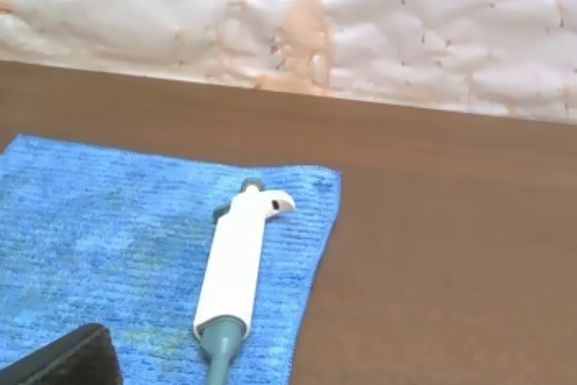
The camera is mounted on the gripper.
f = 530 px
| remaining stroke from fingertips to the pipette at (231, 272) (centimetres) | 18.8 |
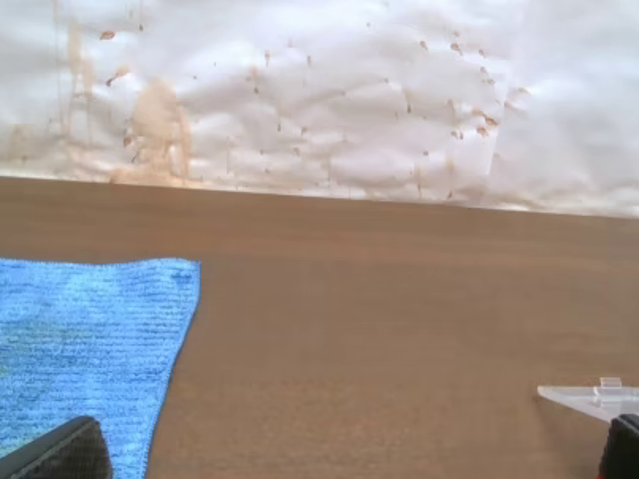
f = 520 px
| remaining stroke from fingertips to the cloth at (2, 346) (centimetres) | 19.3 |
